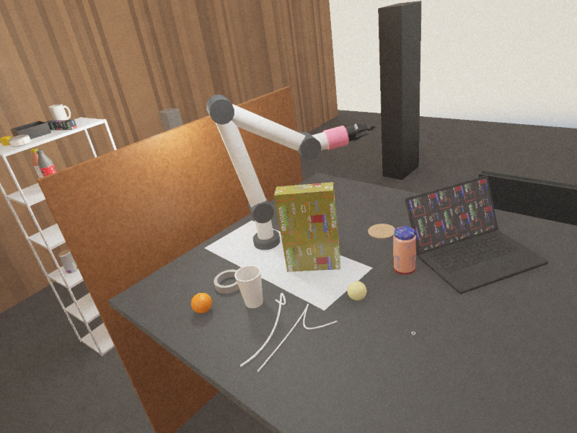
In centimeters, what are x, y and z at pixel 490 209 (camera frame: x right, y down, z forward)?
(69.8, -2.4, 141.1)

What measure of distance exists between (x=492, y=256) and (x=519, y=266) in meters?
0.082

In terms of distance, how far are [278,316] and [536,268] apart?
0.790m

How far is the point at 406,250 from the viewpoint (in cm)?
124.3

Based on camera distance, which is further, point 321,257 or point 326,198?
point 321,257

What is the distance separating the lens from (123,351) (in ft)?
5.319

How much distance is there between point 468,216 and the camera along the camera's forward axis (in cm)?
139.2

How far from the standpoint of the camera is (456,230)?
4.540 ft

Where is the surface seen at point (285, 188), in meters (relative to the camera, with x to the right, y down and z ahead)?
(-0.010, -0.087, 1.281)

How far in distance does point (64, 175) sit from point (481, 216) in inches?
54.59

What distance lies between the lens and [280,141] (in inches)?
54.95

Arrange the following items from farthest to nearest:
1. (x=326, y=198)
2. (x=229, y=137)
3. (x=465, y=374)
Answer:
(x=229, y=137)
(x=326, y=198)
(x=465, y=374)

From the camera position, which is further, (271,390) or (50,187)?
(50,187)

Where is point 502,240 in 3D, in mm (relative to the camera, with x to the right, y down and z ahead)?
(712, 80, 1362)

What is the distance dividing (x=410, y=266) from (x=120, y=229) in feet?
3.358

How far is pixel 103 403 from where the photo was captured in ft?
7.010

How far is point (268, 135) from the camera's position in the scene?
137.0cm

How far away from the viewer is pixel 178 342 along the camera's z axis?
3.838 ft

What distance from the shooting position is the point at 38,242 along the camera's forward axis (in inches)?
84.75

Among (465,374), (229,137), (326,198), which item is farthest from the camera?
(229,137)

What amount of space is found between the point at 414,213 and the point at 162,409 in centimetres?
140.8

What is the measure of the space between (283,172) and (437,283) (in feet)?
3.487

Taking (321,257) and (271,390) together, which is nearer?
(271,390)
